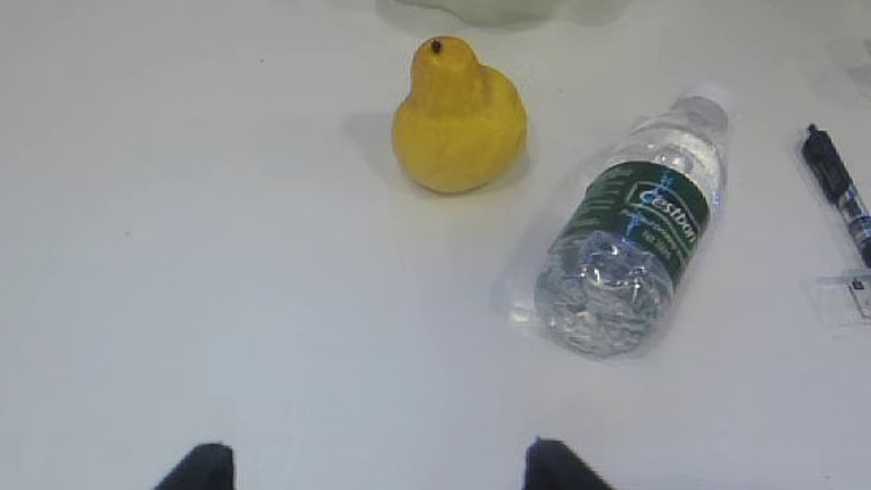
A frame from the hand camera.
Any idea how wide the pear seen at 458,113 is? around 70 mm
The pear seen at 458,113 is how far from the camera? around 408 mm
